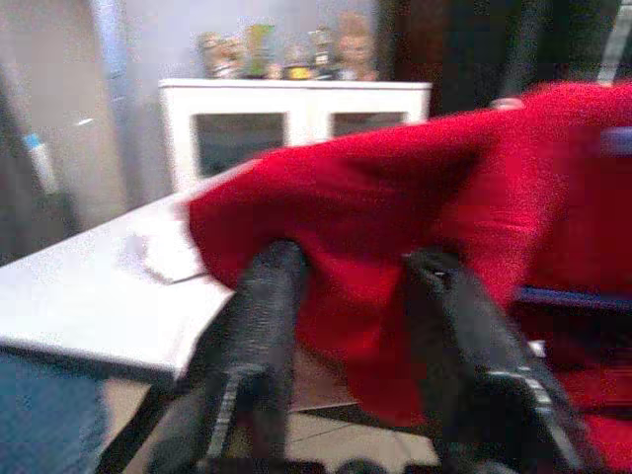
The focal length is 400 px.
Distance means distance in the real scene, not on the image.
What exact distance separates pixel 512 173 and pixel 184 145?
101.6 centimetres

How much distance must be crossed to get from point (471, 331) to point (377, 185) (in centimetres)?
4.1

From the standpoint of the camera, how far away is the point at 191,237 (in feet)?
0.35

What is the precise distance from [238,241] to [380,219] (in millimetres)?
36

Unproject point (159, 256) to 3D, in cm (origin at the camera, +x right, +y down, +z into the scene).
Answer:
(-13.7, 1.8, 34.7)

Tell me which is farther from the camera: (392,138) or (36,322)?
(36,322)

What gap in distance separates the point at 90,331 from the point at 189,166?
80.9 cm

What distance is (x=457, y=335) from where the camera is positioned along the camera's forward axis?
6.3 centimetres

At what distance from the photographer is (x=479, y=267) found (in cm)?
8.0

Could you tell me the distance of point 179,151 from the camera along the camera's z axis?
100.2 cm

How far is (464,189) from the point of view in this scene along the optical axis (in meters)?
0.09

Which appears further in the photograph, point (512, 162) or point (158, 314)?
point (158, 314)

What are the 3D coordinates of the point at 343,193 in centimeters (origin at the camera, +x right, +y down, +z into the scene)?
(0.6, -1.0, 9.3)

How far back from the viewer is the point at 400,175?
91 mm

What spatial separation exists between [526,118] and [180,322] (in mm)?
252

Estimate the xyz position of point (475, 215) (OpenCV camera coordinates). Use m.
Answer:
(0.032, -0.004, 0.081)

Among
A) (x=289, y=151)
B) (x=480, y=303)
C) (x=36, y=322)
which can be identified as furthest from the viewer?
(x=36, y=322)

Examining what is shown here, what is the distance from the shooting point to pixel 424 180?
90 mm

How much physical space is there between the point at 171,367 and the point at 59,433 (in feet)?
0.20

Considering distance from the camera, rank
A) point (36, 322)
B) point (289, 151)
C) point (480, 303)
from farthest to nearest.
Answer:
point (36, 322), point (289, 151), point (480, 303)

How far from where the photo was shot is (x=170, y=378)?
0.23 m

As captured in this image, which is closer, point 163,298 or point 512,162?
point 512,162

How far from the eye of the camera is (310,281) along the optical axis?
0.336ft
